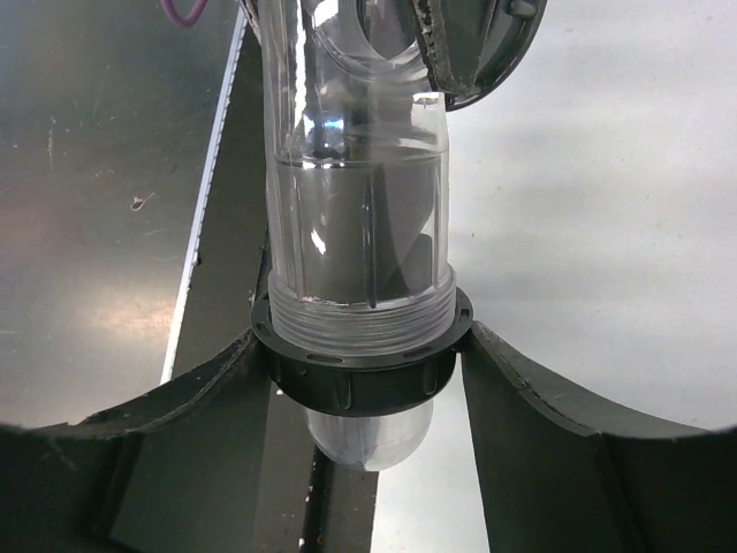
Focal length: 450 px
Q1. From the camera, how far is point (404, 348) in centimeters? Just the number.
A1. 12.2

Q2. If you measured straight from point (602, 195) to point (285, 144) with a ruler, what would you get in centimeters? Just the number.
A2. 21.8

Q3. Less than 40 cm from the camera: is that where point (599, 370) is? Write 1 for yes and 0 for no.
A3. 1

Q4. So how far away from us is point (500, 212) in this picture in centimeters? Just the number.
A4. 28.2

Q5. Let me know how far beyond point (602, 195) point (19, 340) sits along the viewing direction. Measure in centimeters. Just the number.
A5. 11.0

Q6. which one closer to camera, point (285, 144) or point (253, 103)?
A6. point (285, 144)

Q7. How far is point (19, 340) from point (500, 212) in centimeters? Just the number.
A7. 40.1

